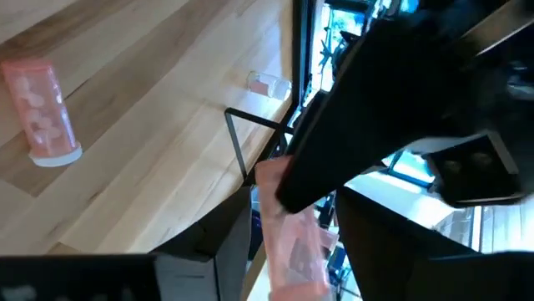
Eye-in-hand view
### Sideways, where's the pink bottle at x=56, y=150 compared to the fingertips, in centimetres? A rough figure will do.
Left by 15 centimetres

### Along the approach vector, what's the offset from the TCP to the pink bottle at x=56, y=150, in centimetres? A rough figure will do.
6 centimetres

